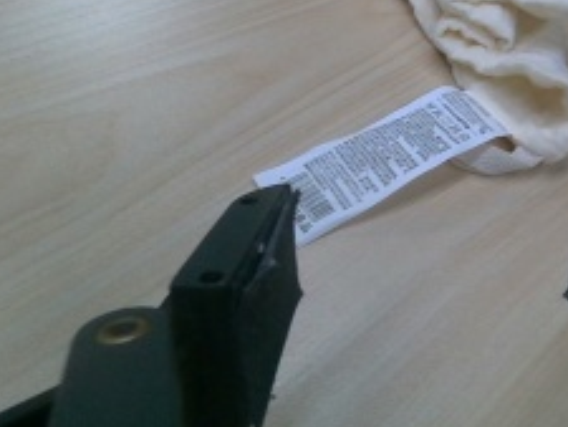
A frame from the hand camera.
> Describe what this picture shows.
A dark gripper reaches toward a white printed tag attached to a piece of cream fabric.
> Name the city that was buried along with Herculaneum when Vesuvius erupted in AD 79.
Pompeii
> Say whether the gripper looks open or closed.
It looks closed
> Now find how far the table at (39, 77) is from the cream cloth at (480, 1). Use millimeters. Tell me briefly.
168 mm or so.
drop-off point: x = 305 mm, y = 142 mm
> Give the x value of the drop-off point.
305 mm
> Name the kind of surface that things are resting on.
They are on a light surface with a wood grain.
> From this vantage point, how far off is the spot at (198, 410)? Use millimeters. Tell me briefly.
76 mm or so.
